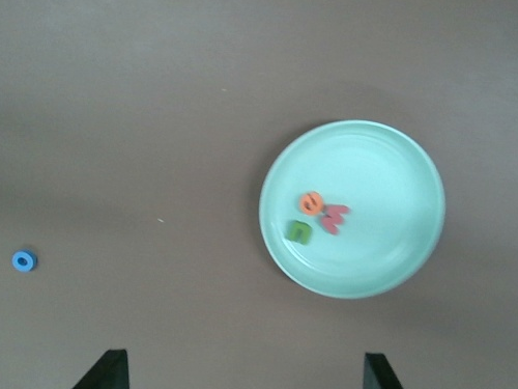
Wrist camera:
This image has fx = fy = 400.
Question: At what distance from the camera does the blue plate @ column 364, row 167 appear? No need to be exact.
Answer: 0.44 m

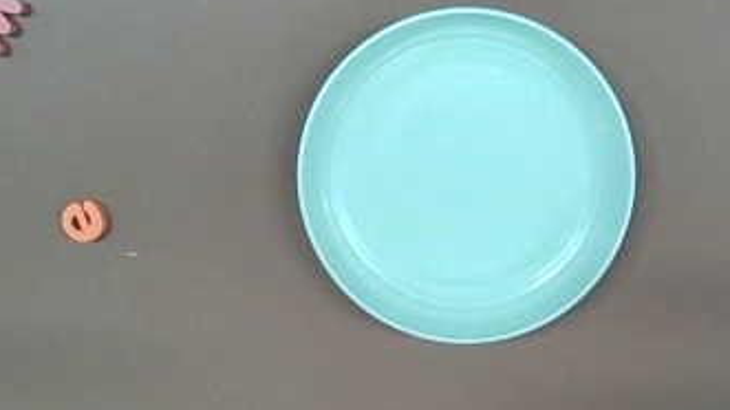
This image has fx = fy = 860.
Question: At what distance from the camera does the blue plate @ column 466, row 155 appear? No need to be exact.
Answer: 0.52 m

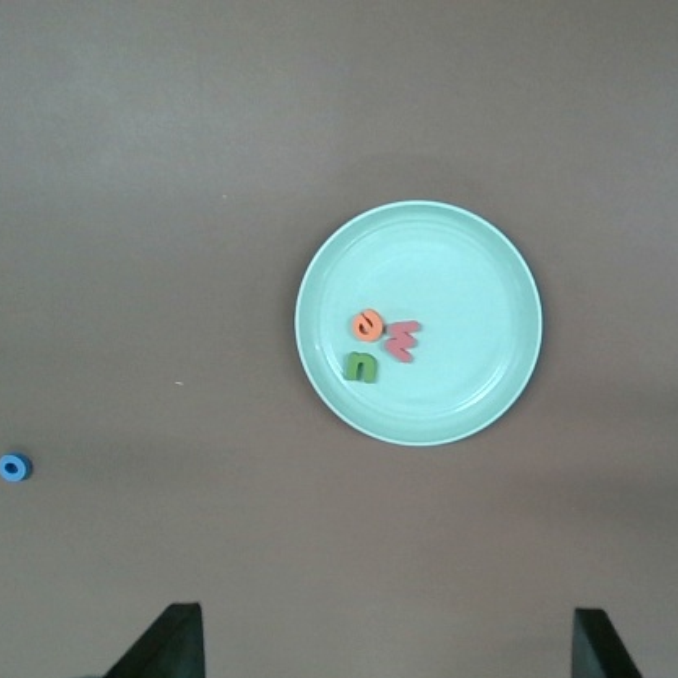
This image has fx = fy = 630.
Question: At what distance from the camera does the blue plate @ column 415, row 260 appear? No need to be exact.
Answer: 0.51 m

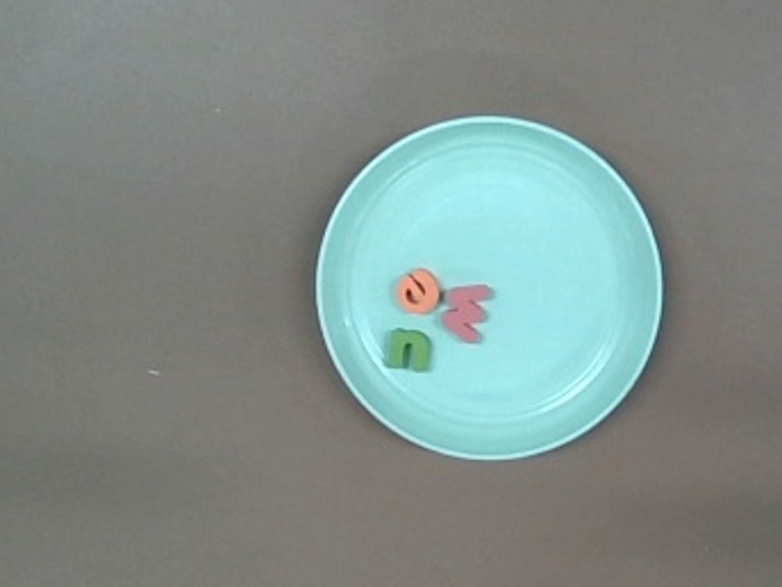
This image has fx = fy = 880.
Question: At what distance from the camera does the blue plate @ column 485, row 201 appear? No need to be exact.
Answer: 0.51 m

